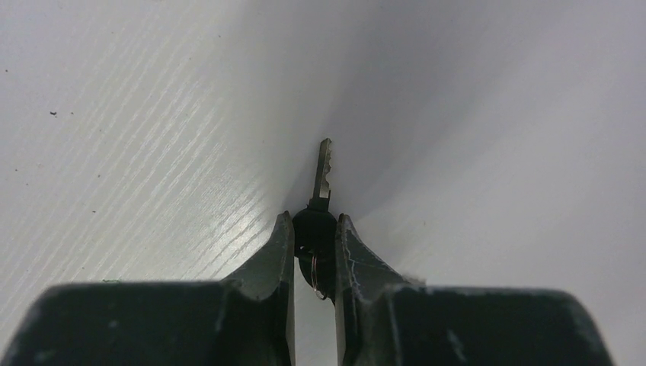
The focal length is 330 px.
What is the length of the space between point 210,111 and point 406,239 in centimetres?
10.7

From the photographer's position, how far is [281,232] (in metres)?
0.118

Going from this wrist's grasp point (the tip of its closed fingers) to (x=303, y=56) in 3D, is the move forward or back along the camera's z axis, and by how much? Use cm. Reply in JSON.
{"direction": "back", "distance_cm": 1.8}

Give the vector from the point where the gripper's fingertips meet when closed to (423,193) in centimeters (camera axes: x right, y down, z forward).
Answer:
(4.9, -1.3, 0.4)

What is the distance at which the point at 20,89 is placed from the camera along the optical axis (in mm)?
130

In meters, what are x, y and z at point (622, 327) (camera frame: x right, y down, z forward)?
(0.173, 0.082, 0.188)

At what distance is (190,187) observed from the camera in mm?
146

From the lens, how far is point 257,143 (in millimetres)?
142

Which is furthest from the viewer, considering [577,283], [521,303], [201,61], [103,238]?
[577,283]

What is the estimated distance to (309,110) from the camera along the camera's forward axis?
0.138m

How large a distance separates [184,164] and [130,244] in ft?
0.161

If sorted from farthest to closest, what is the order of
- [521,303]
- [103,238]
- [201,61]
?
[103,238]
[201,61]
[521,303]

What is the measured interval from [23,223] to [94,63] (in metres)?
0.082

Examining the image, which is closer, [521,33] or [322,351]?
[521,33]

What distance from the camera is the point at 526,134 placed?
147 mm

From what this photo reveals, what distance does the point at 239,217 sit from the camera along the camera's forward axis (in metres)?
0.152

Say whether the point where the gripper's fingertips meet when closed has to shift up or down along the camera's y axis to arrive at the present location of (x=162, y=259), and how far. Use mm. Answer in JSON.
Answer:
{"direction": "down", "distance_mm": 19}

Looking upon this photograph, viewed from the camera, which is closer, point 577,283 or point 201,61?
point 201,61

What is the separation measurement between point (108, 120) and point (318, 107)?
8.7 cm

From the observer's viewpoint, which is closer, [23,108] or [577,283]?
[23,108]

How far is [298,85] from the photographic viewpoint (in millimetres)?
135

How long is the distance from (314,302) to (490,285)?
9.3cm

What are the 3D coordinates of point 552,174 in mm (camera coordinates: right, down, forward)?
(109, -4, 154)

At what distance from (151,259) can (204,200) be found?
41 millimetres

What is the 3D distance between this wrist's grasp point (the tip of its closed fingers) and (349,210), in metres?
0.016

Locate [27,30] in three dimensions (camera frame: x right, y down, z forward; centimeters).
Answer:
(-11.1, -5.8, 12.3)

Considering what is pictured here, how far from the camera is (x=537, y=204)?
15.9 centimetres
